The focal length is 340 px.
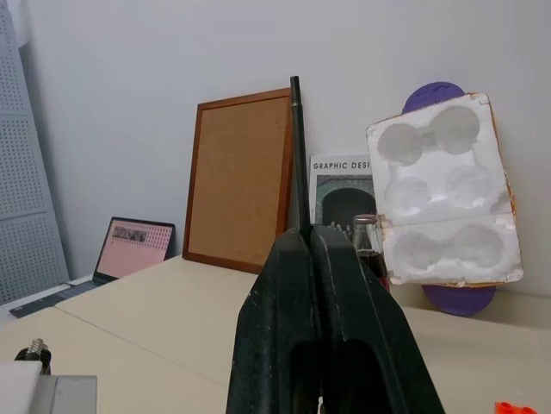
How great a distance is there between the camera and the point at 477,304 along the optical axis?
1.523ft

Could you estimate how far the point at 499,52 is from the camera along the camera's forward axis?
504mm

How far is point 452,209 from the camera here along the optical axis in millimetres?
479

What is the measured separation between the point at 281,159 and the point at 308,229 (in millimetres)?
629

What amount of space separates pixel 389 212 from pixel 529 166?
8.57 inches

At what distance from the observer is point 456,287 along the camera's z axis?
1.550 ft

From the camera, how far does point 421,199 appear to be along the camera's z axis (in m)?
0.511

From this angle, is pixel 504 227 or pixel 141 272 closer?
pixel 504 227

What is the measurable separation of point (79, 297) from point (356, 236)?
1.883 feet

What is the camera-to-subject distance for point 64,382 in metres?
0.130

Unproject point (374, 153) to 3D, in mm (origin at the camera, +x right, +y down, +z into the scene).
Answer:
(167, -91, 551)

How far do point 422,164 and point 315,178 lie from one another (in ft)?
0.722

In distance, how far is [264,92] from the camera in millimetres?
752

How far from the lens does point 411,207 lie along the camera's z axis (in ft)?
1.683

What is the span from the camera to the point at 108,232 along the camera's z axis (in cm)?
118.3

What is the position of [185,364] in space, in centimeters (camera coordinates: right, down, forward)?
(-11.0, 19.8, 42.7)

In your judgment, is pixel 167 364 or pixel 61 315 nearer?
pixel 167 364

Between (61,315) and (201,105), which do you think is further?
(201,105)

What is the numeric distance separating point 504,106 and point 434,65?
4.98 inches

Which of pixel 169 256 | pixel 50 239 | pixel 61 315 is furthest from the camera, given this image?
pixel 50 239

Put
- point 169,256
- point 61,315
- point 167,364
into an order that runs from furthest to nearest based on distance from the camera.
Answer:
point 169,256
point 61,315
point 167,364

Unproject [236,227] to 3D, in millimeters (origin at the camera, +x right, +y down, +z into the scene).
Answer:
(-80, 41, 758)

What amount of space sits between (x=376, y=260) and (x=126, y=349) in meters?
0.361
